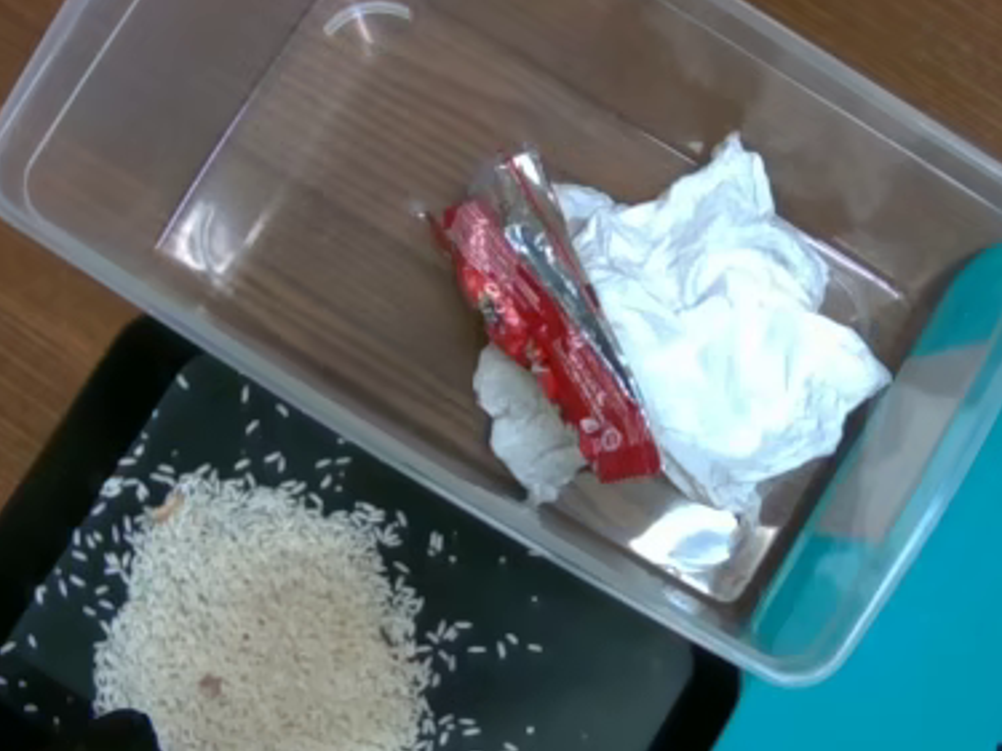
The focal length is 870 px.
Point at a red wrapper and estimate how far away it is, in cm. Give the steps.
Location: (501, 228)
Endpoints: (478, 176), (607, 482)
Apparent span = √((607 - 478)² + (482 - 176)²) = 332 px
Real span ≈ 12.4 cm
Distance = focal length × real span / apparent span = 870 × 12.4 / 332 = 32.5 cm
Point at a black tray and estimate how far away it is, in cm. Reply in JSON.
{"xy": [623, 696], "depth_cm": 36.3}
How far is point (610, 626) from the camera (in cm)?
36.5
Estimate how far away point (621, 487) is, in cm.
36.0
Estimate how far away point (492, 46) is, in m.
0.379
